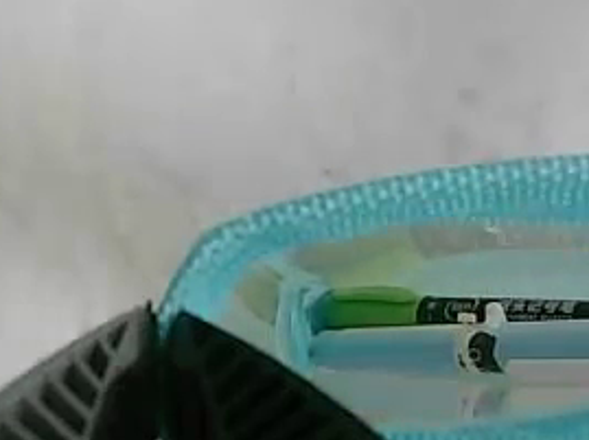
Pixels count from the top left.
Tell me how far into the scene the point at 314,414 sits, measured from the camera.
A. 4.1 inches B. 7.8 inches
A. 4.1 inches
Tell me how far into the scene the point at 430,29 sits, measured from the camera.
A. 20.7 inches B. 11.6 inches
B. 11.6 inches
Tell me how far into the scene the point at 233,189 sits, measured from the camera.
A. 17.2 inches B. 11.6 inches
B. 11.6 inches
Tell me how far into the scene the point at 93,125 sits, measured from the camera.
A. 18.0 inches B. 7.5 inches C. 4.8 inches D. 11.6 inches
D. 11.6 inches
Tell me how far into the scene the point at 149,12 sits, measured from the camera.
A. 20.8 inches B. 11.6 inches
B. 11.6 inches
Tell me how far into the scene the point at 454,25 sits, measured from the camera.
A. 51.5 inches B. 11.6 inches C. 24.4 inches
B. 11.6 inches
